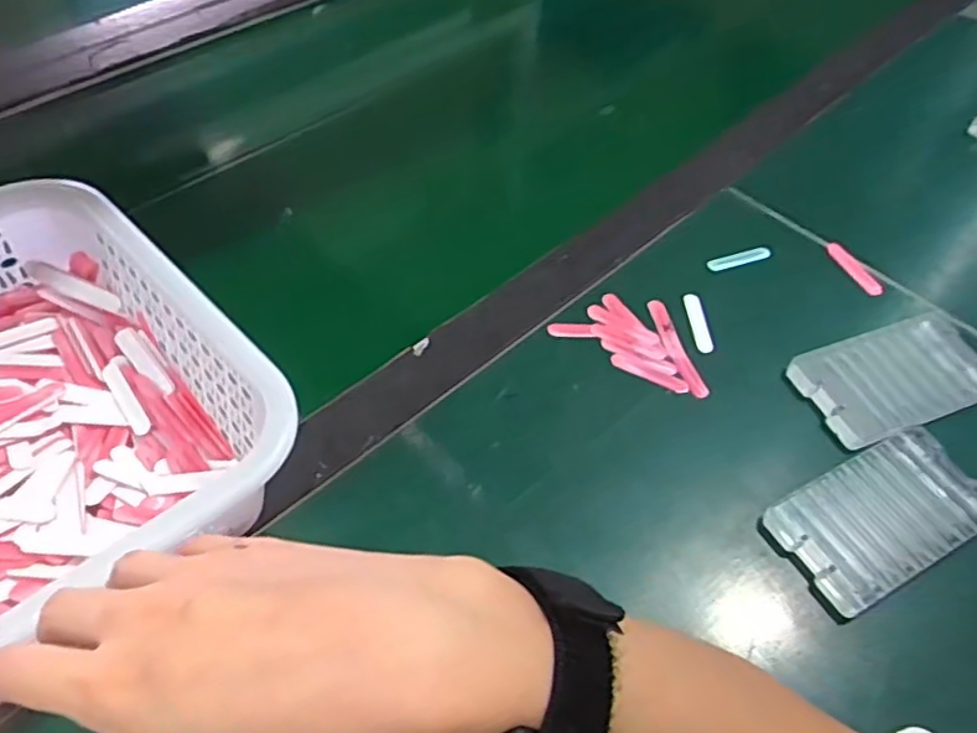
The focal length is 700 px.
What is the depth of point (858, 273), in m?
0.467
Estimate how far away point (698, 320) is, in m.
0.461
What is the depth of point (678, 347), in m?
0.449
